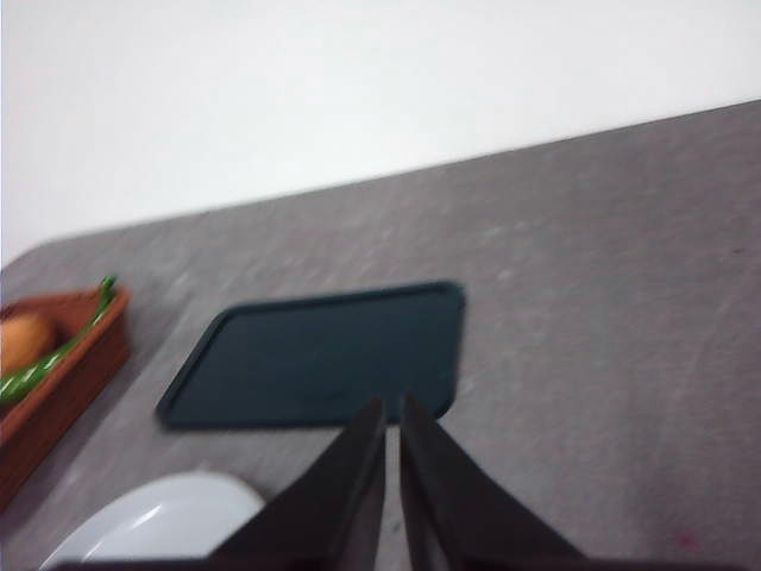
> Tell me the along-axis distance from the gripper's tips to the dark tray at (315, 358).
31.4 cm ahead.
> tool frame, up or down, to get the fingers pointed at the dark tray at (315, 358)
It's down in the gripper's frame.
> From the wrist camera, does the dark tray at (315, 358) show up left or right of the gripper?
From what I can see, left.
